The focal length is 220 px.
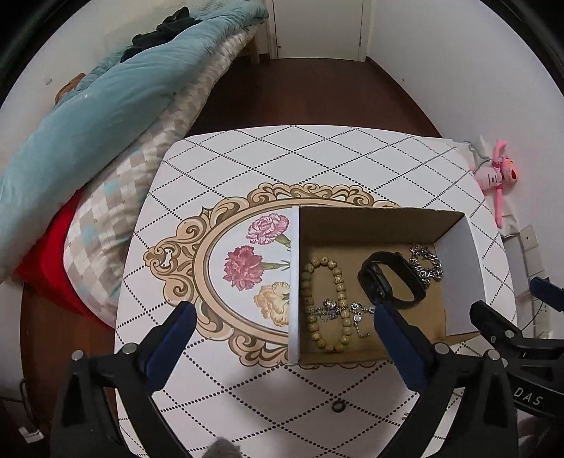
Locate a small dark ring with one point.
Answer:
[337, 407]

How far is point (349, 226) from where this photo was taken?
0.629ft

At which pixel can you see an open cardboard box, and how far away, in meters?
[294, 282], 0.144 meters

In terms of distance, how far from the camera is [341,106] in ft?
3.524

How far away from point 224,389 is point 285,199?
22.4 cm

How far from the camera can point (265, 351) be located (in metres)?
0.187

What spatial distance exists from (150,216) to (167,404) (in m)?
0.246

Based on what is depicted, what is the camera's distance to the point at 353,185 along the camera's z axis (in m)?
0.264

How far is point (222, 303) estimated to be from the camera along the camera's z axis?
0.687 ft

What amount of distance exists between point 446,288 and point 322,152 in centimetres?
24.4

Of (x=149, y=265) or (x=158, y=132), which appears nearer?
(x=149, y=265)

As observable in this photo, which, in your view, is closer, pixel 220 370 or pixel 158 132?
pixel 220 370

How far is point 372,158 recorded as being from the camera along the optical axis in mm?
285

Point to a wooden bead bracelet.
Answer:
(338, 278)

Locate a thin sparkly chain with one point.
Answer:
(331, 310)

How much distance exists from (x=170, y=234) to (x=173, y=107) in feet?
1.163

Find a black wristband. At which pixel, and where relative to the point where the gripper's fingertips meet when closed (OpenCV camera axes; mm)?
[374,278], offset (82, 1, 51)

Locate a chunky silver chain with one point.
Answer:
(428, 262)

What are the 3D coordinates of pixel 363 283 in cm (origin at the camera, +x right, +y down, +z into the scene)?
(7.8, 4.3, 20.0)

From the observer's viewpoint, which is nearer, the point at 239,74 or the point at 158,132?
the point at 158,132

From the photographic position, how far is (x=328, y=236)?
0.209m

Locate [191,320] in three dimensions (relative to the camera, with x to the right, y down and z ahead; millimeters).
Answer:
(-49, 43, 101)

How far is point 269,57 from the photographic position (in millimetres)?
1509
